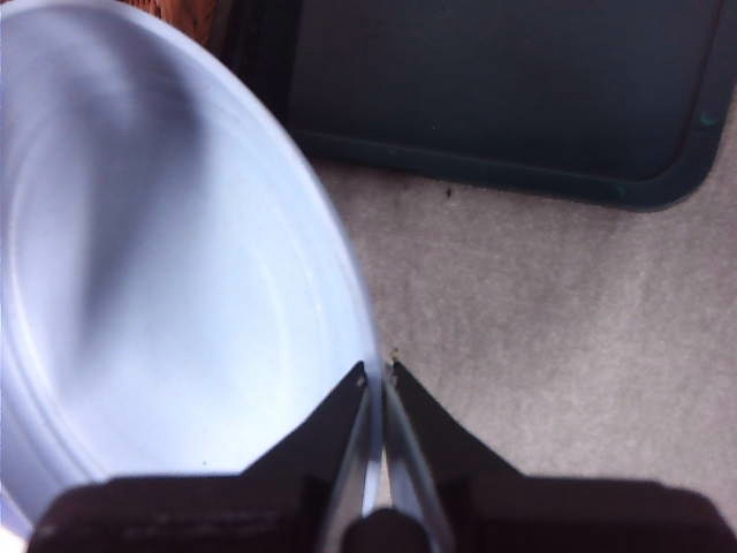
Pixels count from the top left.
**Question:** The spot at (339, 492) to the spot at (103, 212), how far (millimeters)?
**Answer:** About 136 millimeters.

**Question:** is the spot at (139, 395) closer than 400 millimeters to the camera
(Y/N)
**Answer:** Y.

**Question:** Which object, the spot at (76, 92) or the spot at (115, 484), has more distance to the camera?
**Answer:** The spot at (76, 92).

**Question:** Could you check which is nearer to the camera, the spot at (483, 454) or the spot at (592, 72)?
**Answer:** The spot at (483, 454).

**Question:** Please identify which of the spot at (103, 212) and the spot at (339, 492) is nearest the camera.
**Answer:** The spot at (339, 492).

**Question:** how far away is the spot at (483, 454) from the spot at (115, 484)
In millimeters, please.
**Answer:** About 55 millimeters.

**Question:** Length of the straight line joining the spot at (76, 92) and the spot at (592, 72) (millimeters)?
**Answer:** About 201 millimeters.

